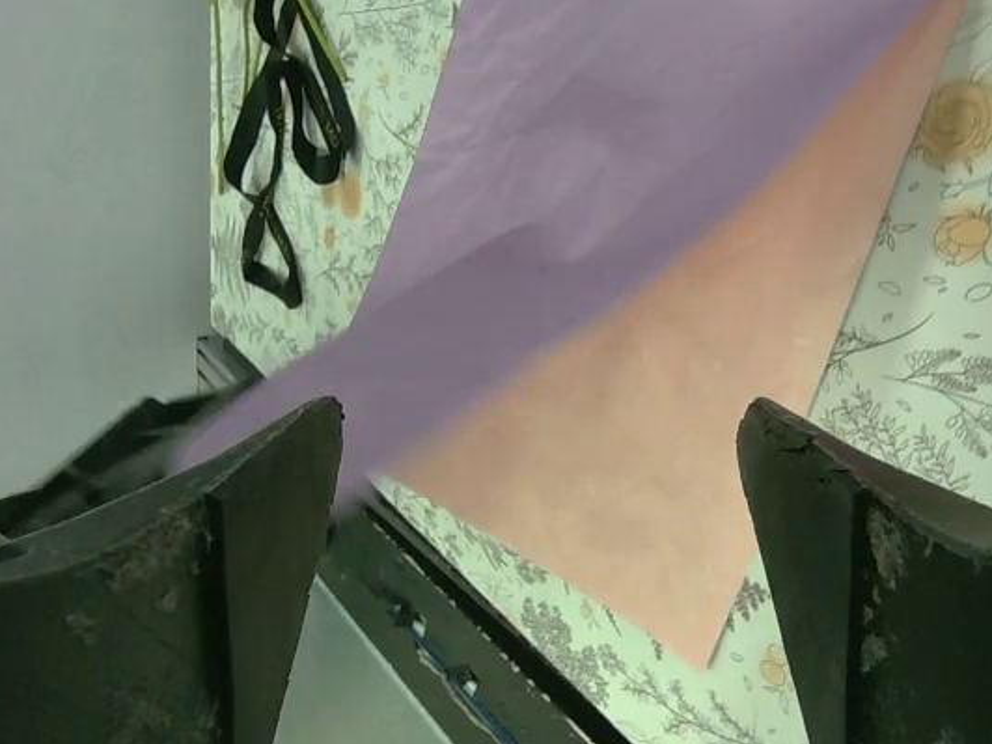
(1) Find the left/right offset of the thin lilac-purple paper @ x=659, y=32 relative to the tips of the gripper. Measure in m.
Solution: Looks like 0.057 metres right.
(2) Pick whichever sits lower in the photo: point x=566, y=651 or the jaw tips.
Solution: Point x=566, y=651 is lower in the photo.
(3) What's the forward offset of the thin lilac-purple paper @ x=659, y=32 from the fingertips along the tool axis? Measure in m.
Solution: Roughly 0.241 metres.
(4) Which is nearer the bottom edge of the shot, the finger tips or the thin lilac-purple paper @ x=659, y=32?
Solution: The finger tips are nearer the bottom of the shot than the thin lilac-purple paper @ x=659, y=32.
